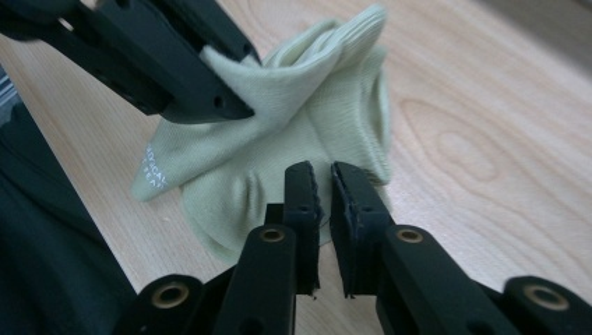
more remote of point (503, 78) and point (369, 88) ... point (503, 78)
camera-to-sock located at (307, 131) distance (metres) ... 0.100
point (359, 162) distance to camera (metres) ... 0.095
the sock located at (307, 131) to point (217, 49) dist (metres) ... 0.038
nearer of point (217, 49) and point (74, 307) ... point (217, 49)
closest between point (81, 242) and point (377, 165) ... point (377, 165)
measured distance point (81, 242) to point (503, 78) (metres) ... 0.265
